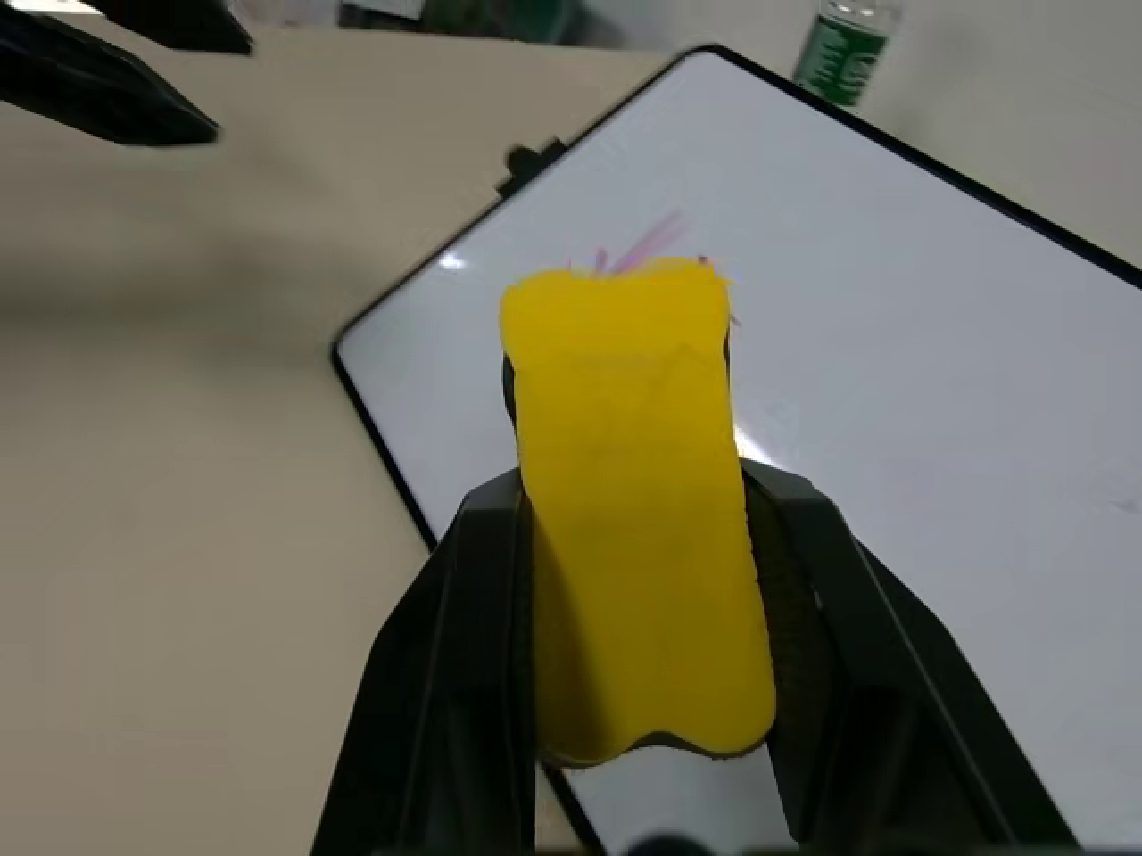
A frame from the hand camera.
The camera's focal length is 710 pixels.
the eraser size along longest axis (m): 0.059
